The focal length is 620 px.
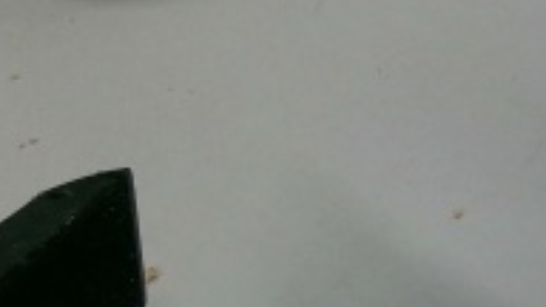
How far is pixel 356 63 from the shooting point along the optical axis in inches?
6.21

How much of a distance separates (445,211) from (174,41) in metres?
0.099

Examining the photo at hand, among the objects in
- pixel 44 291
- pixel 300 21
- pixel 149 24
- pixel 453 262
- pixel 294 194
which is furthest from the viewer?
pixel 149 24

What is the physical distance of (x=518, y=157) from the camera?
127 millimetres

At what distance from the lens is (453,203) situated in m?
0.126

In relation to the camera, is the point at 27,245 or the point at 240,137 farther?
the point at 240,137

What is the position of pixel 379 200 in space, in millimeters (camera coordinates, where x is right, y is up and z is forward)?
(23, -10, 133)

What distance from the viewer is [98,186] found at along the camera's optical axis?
86mm

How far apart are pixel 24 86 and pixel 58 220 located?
13.1 centimetres

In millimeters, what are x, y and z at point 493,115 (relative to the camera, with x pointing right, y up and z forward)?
(50, 9, 135)

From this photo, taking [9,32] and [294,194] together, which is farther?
[9,32]

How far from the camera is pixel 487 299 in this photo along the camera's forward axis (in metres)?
0.113

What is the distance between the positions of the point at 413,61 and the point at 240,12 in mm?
58

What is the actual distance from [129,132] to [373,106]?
6.6cm

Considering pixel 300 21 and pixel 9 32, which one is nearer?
pixel 300 21

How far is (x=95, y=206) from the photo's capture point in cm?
8.2

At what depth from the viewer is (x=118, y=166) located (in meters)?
0.166

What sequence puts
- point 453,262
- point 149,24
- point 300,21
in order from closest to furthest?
point 453,262 < point 300,21 < point 149,24

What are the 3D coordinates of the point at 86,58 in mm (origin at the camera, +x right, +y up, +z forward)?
(-54, 29, 196)

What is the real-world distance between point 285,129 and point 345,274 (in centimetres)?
4.2

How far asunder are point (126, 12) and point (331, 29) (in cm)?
7.1

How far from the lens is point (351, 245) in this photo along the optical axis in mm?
130

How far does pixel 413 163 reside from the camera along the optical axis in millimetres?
135
